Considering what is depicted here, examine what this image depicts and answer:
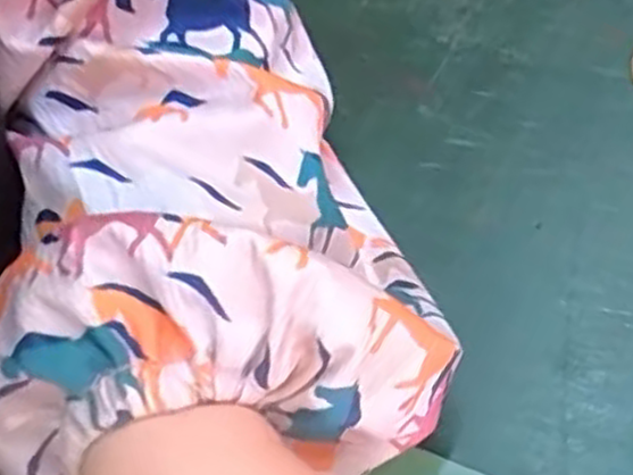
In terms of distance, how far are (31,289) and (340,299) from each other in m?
0.071

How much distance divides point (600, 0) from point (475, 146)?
3.81 inches

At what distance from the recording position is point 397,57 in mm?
369

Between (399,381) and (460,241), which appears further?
(460,241)

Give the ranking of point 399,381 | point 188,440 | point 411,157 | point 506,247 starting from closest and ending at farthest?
1. point 188,440
2. point 399,381
3. point 506,247
4. point 411,157

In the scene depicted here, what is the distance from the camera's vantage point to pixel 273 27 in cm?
29.5

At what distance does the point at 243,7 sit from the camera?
28.3 cm

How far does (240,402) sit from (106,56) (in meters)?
0.112

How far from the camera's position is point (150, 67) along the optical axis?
257 mm

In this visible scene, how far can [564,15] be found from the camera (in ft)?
1.189

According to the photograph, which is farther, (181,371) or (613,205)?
(613,205)

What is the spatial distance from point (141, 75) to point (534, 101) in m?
0.162

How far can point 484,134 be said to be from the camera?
0.335m

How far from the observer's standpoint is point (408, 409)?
222mm

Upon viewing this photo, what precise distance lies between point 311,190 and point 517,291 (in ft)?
0.298

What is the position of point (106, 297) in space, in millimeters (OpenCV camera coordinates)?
(-47, 14, 201)

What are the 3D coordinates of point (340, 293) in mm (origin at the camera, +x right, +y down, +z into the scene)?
(6, 14, 206)

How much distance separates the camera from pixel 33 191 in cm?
24.4

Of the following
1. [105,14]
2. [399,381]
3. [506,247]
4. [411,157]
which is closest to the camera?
[399,381]

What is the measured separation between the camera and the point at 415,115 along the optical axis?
1.148 feet

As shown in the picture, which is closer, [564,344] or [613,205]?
[564,344]

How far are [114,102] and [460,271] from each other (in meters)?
0.129

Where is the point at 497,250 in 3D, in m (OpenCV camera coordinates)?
(0.068, 0.005, 0.305)
